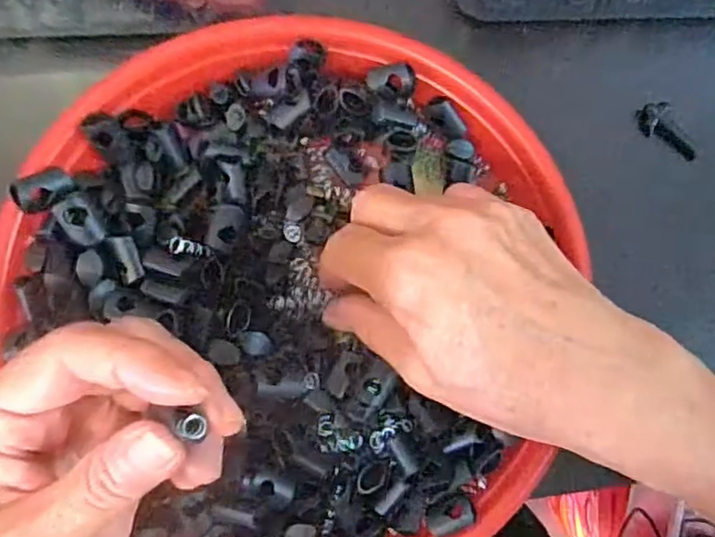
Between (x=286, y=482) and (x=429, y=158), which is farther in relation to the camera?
(x=429, y=158)

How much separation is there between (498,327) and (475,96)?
0.123 metres

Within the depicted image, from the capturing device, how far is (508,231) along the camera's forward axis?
0.717 ft

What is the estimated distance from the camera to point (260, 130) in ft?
0.954

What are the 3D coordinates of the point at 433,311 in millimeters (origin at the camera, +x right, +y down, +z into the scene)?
(26, 14, 209)

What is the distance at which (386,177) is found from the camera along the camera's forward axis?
0.294 m

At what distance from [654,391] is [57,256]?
23.1 centimetres

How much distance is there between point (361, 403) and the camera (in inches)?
10.75

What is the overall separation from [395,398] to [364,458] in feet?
0.091

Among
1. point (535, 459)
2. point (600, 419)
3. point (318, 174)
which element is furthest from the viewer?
point (318, 174)

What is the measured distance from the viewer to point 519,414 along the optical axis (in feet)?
0.675

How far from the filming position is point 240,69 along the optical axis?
28.8 centimetres

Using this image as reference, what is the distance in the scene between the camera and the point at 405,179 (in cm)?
29.4

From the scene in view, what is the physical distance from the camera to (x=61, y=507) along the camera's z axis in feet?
0.657

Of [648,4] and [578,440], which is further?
[648,4]

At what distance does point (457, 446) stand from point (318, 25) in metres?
0.192

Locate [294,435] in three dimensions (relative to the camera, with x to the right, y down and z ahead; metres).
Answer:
(-0.024, 0.069, 0.272)

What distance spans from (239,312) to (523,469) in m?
0.136

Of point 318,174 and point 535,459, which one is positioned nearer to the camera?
point 535,459

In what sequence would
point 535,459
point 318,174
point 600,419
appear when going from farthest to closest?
point 318,174
point 535,459
point 600,419

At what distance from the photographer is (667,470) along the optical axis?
0.201 meters

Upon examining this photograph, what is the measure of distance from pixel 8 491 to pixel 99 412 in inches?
1.30

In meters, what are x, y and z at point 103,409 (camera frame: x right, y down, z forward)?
(-0.083, 0.048, 0.234)
